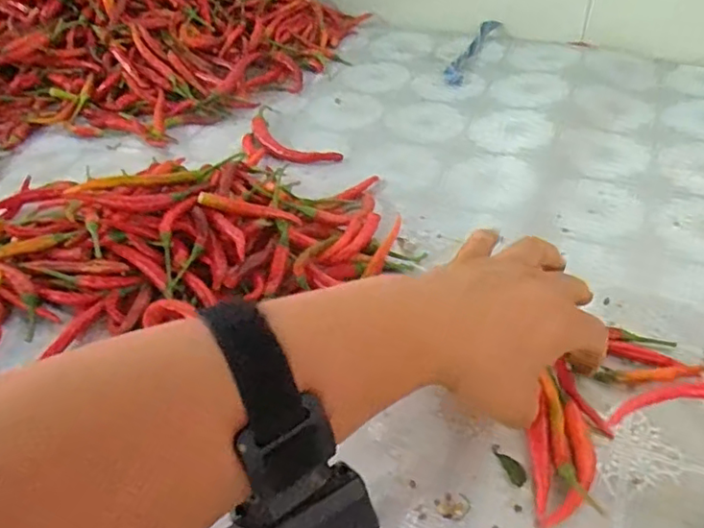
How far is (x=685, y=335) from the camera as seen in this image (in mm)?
375

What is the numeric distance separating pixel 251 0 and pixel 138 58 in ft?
0.529

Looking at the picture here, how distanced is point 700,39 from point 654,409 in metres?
0.611

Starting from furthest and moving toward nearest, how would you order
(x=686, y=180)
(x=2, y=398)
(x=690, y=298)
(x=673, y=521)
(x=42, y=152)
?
1. (x=42, y=152)
2. (x=686, y=180)
3. (x=690, y=298)
4. (x=673, y=521)
5. (x=2, y=398)

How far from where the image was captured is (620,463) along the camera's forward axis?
1.033ft

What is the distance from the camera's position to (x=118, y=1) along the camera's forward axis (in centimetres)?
65.3

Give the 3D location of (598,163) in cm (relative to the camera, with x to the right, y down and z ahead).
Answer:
(21.1, -8.6, 51.2)

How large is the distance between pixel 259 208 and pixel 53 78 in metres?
0.382

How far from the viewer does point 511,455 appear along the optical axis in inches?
12.57

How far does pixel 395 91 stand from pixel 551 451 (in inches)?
16.89

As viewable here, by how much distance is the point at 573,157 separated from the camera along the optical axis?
0.517 m

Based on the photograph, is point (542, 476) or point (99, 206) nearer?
point (542, 476)

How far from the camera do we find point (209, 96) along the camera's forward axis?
0.621 m

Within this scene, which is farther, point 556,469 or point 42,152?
point 42,152

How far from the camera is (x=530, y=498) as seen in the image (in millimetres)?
301

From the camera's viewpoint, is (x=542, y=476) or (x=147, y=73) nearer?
(x=542, y=476)

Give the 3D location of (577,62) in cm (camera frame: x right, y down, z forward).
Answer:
(24.4, -21.8, 64.7)

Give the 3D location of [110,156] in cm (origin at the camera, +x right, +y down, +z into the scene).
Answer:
(-23.0, -10.3, 57.0)

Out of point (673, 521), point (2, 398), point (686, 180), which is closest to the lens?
point (2, 398)

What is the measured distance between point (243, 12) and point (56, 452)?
0.618 meters

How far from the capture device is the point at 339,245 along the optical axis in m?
0.417

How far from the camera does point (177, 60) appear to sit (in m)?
0.630

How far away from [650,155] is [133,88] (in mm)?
496
